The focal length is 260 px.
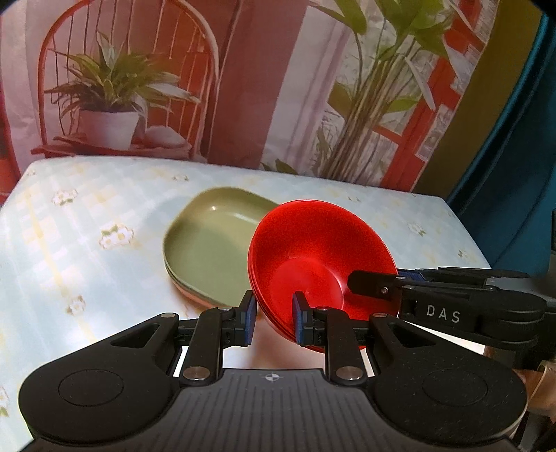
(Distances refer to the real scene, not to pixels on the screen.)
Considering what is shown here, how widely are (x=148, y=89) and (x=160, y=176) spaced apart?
0.600 feet

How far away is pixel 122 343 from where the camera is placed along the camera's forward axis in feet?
0.231

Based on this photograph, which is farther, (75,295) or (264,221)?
(75,295)

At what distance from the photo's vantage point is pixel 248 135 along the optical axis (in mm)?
500

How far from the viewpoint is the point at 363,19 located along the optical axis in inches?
12.62

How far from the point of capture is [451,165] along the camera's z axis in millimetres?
608

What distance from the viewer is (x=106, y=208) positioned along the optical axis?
314 millimetres

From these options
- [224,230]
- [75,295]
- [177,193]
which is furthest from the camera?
[177,193]

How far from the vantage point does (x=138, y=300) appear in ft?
0.800

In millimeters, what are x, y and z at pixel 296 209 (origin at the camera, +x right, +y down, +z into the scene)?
(18, -19, 196)

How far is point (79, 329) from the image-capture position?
0.199 meters

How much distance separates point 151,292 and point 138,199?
0.515 feet

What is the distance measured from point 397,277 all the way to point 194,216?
0.229m

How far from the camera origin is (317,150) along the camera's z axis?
0.533m

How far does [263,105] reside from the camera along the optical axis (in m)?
0.452

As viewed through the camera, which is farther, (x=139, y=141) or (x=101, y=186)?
(x=139, y=141)

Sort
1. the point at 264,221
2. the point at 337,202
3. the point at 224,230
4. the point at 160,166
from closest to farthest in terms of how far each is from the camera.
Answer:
the point at 264,221, the point at 224,230, the point at 160,166, the point at 337,202

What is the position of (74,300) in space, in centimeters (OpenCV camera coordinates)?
(-21.7, 7.3, 21.5)

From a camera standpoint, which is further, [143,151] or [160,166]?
[143,151]

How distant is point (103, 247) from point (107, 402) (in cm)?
28.9

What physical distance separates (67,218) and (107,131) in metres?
0.248

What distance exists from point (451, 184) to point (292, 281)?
766mm

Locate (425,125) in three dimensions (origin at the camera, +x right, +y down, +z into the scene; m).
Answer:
(0.348, -0.247, 0.480)
